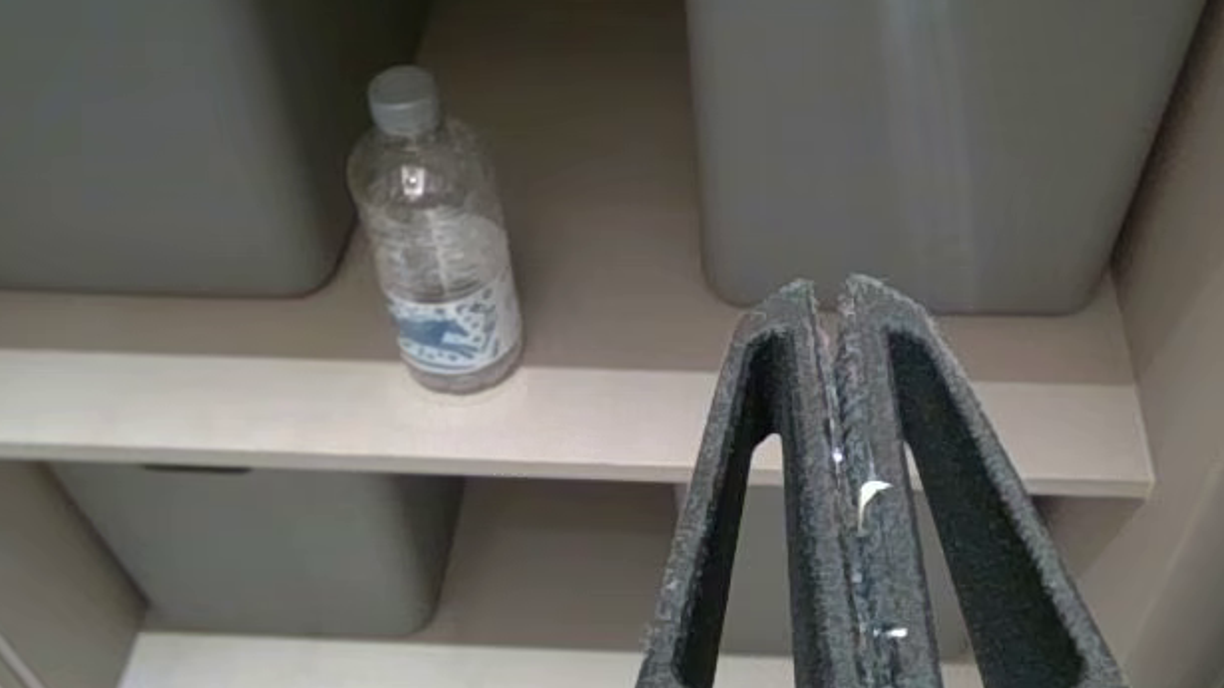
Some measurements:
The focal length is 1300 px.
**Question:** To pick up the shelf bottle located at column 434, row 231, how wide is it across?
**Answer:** Roughly 7.0 centimeters.

